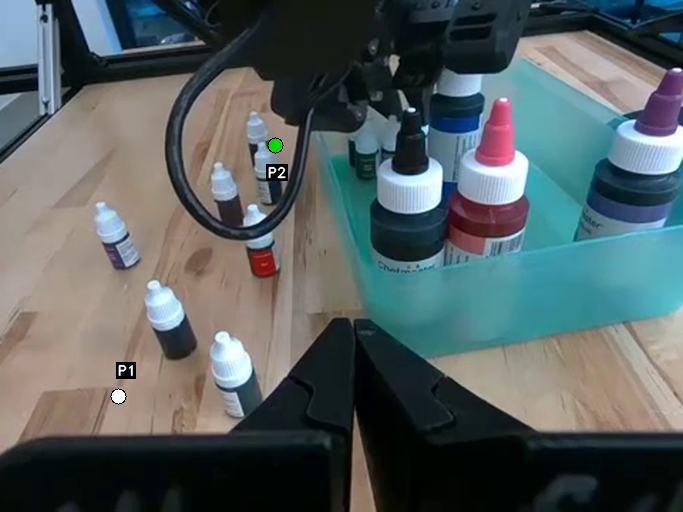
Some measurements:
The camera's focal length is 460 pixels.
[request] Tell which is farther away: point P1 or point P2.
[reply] Point P2.
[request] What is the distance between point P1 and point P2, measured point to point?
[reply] 0.286 m.
